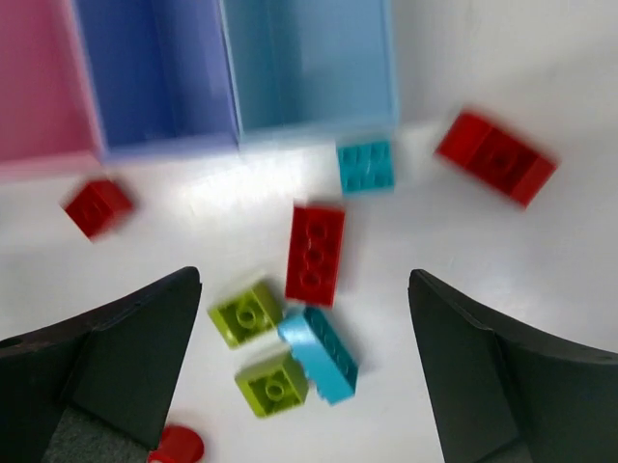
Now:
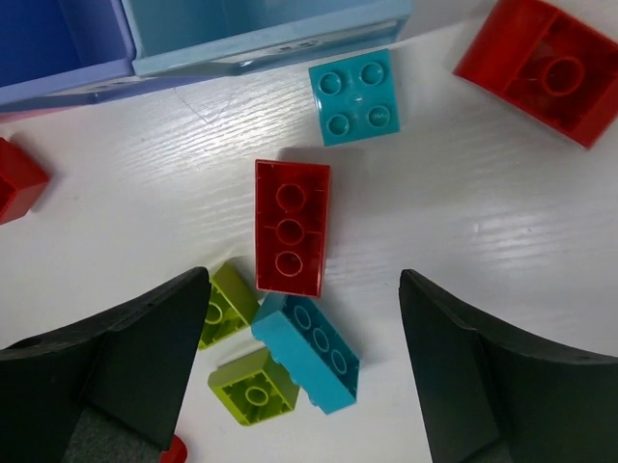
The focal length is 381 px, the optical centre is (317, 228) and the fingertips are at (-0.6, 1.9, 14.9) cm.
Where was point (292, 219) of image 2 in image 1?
[315, 248]
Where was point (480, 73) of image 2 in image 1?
[449, 154]
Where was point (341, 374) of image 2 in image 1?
[344, 374]
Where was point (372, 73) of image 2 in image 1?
[377, 151]
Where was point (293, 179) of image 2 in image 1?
[318, 219]
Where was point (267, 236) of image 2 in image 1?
[297, 259]
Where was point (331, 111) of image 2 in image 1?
[349, 174]
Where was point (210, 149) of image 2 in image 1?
[258, 195]
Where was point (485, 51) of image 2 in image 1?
[451, 142]
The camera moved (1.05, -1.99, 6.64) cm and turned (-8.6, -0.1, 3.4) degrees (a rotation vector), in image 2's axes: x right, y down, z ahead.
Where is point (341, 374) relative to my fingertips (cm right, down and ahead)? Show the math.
Match in image 1: (344, 374)
Lens distortion: small
Without the rotation = (344, 374) rotated by (8.6, 0.1, -3.4) degrees = (350, 310)
Disparity in y = 310 - 374 = -64 px
Pixels from centre = 310 - 228 = 82 px
Depth = (focal length * move down - pixels from centre * move ahead) / disparity = (381 * (-1.99) - 82 * 6.64) / (-64) = (-758.19 - 544.48) / (-64) = -1302.67 / (-64) = 20.4 cm
Right of the camera = (x - centre x) * depth / focal length = (341 - 317) * 20.4 / 381 = 1.3 cm
Down from the camera = (y - centre y) * depth / focal length = (374 - 228) * 20.4 / 381 = 7.8 cm
Offset = (right, down, depth) - fingertips = (1.3, 7.8, 20.4) - (-0.6, 1.9, 14.9) = (1.9, 5.9, 5.5) cm
Between the fingers? no
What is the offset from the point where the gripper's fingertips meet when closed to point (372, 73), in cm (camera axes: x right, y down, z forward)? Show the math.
Match in image 1: (377, 151)
Lens distortion: small, but the shift is too small to rely on once the turn is undone
Depth ≈ 14.4 cm
Right of the camera = (x - centre x) * depth / focal length = (372 - 317) * 14.4 / 381 = 2.1 cm
Down from the camera = (y - centre y) * depth / focal length = (73 - 228) * 14.4 / 381 = -5.9 cm
Offset = (right, down, depth) - fingertips = (2.1, -5.9, 14.4) - (-0.6, 1.9, 14.9) = (2.7, -7.8, -0.5) cm
Between the fingers? no
